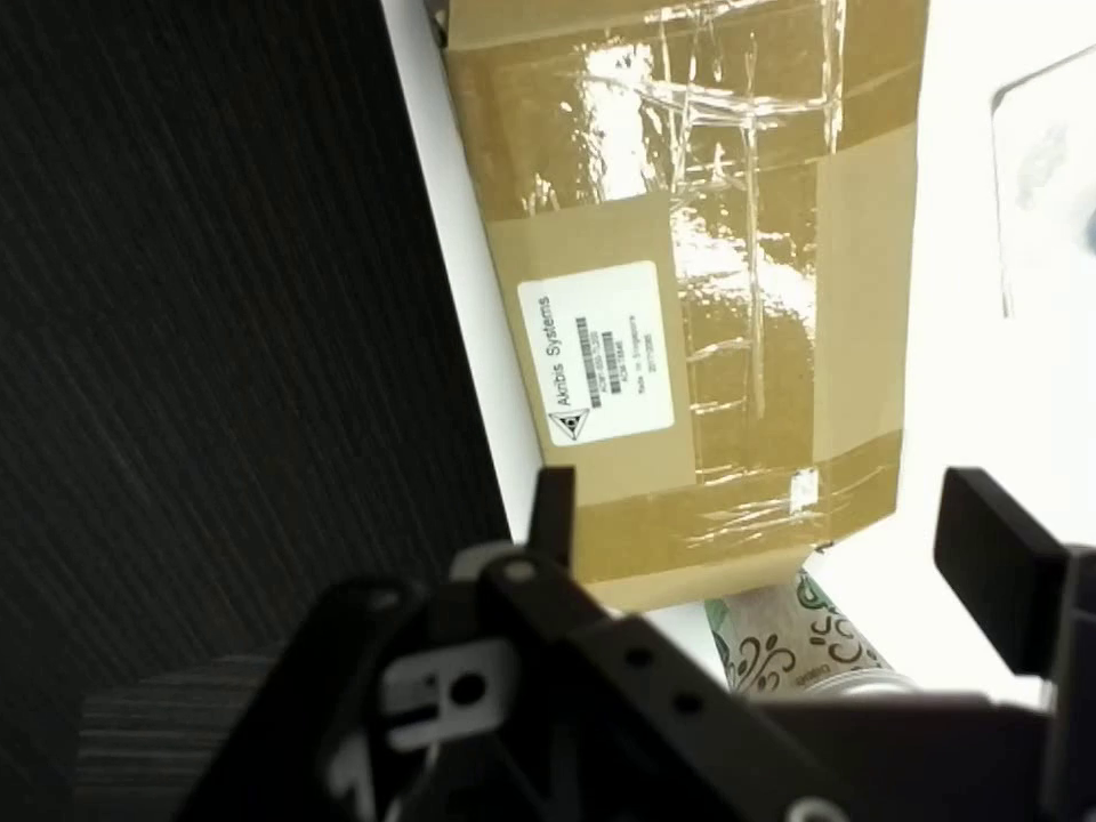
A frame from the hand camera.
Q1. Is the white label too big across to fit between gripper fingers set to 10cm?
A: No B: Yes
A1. A: No

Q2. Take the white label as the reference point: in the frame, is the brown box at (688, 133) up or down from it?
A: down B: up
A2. B: up

